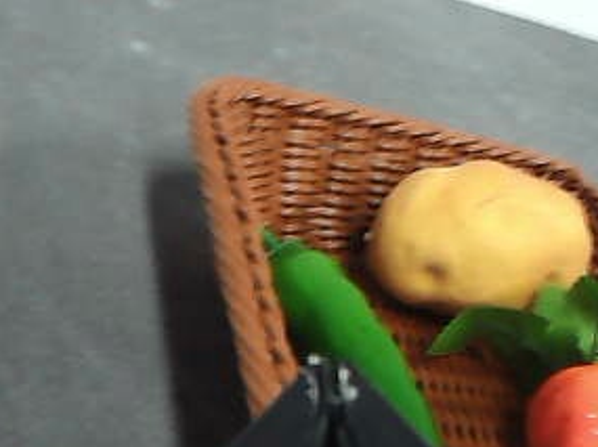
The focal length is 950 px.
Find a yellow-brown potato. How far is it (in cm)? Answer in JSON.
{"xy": [479, 231], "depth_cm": 35.1}
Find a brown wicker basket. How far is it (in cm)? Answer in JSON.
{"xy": [299, 162], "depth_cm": 39.2}
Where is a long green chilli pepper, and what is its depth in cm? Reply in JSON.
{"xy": [330, 315], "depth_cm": 30.7}
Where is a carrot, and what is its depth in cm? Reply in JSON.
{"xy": [588, 418], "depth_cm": 30.4}
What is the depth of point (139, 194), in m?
0.395
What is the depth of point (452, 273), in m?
0.353
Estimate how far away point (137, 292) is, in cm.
34.2
